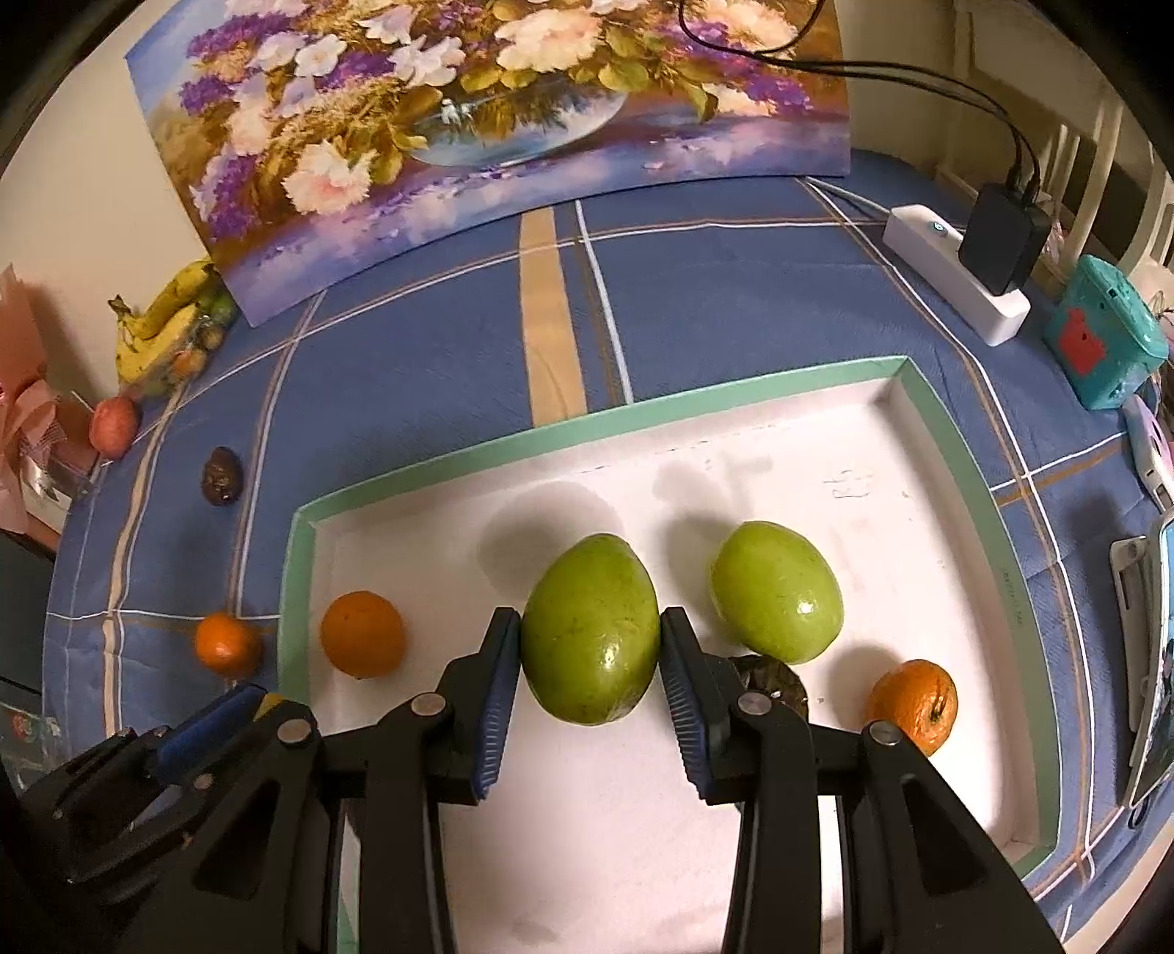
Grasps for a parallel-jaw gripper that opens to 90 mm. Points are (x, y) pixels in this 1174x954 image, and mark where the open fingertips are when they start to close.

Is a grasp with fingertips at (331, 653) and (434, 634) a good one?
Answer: Yes

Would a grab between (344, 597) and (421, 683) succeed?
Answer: Yes

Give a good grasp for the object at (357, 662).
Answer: [[365, 706], [395, 575]]

